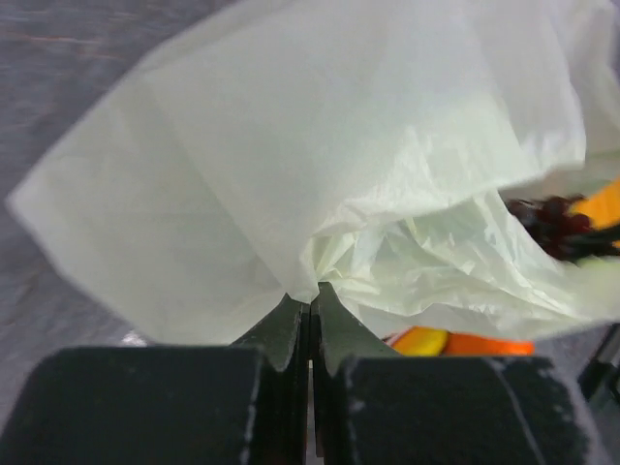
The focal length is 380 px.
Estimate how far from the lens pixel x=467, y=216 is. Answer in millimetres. 194
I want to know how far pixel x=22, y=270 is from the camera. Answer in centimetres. 27.4
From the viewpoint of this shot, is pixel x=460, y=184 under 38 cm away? Yes.
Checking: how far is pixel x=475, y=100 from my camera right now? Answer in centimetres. 17.3
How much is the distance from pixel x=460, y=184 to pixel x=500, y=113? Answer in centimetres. 4.1
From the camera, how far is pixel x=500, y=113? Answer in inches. 6.9
